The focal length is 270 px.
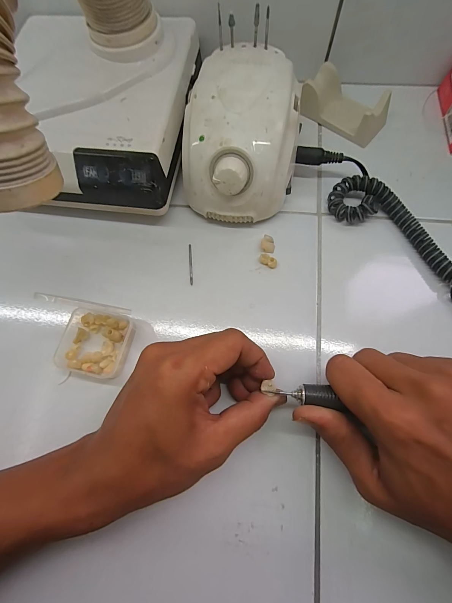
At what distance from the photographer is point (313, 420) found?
0.18 m

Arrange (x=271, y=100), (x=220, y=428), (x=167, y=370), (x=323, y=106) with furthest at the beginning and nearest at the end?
(x=323, y=106) > (x=271, y=100) > (x=220, y=428) > (x=167, y=370)

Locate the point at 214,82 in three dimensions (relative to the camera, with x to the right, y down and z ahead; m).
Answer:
(-0.009, -0.185, 0.229)

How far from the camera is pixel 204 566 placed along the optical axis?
7.59 inches

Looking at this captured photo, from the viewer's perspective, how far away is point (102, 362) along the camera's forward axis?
235mm

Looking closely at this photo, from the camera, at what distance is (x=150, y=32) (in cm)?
24.4

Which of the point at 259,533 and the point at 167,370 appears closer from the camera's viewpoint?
the point at 167,370

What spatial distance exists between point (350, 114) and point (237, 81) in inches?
6.03

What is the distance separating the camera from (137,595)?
0.615ft

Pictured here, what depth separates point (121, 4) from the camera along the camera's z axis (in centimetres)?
21.9

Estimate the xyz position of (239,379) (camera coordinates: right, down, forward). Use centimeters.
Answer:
(1.1, 6.1, 21.4)

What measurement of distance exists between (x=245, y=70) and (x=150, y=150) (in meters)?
0.10

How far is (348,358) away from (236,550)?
16.0cm

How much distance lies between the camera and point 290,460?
21.0cm

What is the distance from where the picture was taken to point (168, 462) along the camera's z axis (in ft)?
0.51

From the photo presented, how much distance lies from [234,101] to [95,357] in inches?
9.69

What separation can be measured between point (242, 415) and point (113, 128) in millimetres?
258

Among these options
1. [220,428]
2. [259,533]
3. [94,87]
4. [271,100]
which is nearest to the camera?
[220,428]

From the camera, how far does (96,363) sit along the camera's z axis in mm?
236

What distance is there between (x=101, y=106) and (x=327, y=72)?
247mm

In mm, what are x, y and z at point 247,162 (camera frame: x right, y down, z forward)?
(18, -117, 227)

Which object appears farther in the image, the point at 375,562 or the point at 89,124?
the point at 89,124

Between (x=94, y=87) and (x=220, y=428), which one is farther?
(x=94, y=87)
